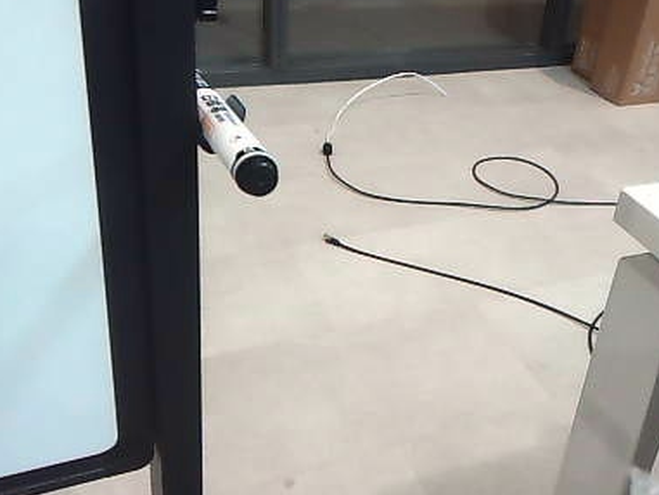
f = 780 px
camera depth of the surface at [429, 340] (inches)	58.6
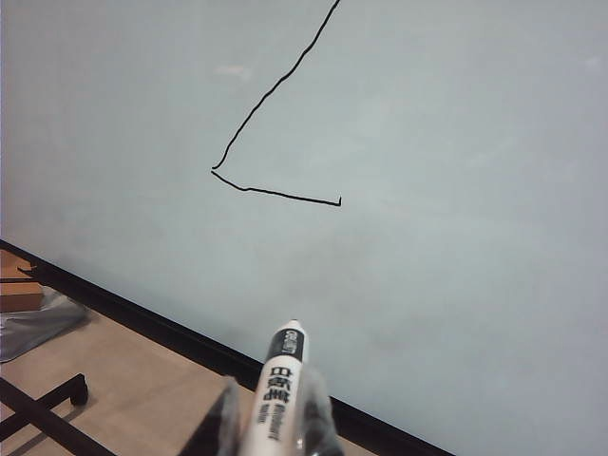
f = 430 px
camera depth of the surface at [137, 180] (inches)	20.0
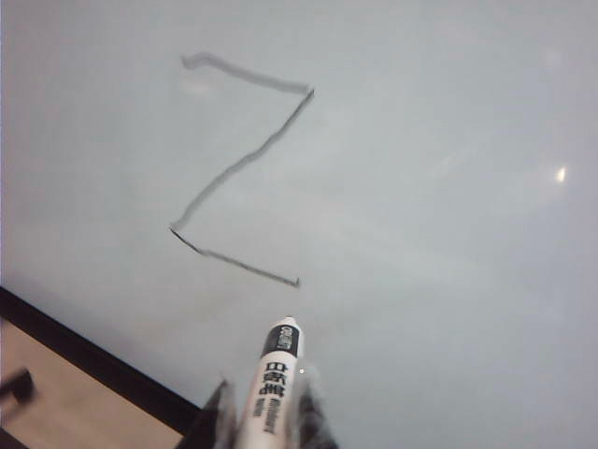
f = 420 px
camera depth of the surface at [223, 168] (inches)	15.4
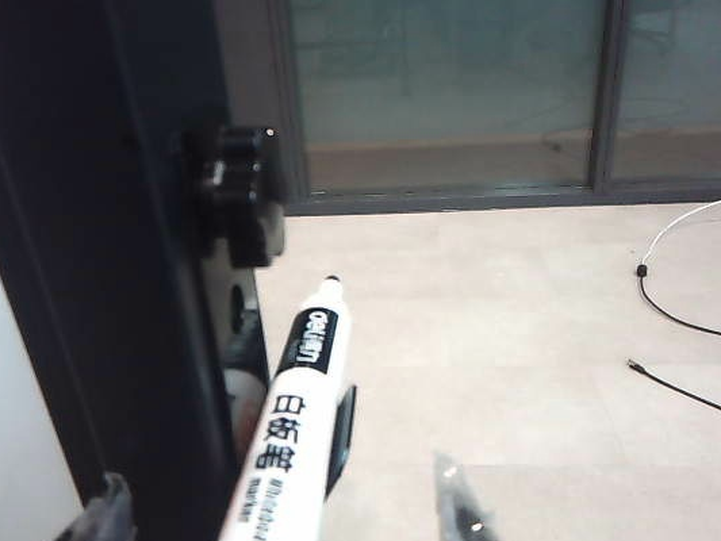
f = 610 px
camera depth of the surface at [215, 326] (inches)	3.9
